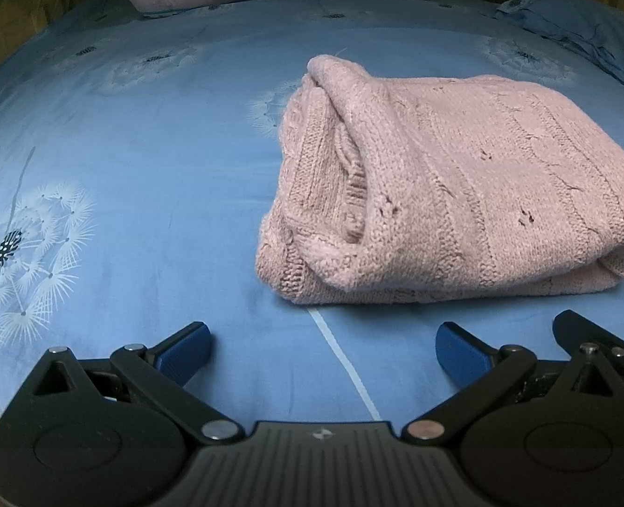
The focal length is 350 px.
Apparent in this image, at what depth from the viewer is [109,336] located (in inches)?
6.75

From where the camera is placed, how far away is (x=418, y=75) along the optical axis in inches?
14.47

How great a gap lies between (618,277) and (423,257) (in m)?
0.151

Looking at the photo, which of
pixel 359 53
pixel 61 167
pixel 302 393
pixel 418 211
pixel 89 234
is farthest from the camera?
pixel 359 53

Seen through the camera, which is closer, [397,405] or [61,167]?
[397,405]

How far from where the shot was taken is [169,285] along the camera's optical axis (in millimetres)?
192

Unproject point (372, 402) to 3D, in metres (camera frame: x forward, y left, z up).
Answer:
(0.148, -0.027, -0.069)

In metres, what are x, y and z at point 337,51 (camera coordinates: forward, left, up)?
(0.417, -0.033, 0.273)

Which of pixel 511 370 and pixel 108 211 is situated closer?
pixel 511 370

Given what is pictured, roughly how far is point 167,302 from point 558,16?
0.944 m

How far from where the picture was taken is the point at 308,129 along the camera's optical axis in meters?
0.172

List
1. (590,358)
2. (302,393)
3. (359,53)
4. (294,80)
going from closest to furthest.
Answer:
(590,358)
(302,393)
(294,80)
(359,53)

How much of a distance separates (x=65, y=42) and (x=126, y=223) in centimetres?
91.9

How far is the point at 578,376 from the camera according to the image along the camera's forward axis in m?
0.070

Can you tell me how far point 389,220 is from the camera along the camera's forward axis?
123 millimetres

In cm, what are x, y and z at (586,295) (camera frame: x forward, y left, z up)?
(17.2, -17.6, -2.8)

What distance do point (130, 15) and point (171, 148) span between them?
2.877ft

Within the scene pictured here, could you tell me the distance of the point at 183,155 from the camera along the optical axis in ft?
0.905

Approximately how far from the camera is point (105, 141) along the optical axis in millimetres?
309

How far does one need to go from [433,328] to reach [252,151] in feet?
0.636

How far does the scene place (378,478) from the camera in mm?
48

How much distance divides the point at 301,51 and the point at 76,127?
31.4 centimetres

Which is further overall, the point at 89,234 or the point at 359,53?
the point at 359,53
